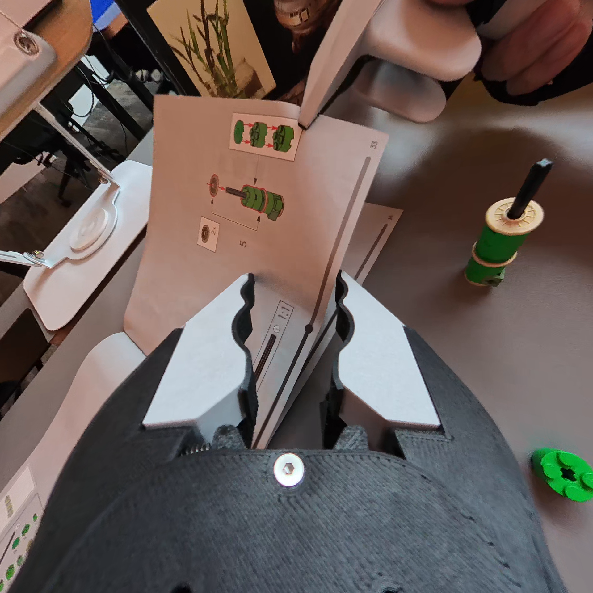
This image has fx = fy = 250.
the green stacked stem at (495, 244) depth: 4.2 in
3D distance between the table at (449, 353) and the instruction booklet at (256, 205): 5.3 in
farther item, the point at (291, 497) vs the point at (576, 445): the point at (576, 445)
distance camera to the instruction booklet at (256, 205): 5.7 in
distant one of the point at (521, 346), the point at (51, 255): the point at (51, 255)
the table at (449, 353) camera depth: 5.2 in
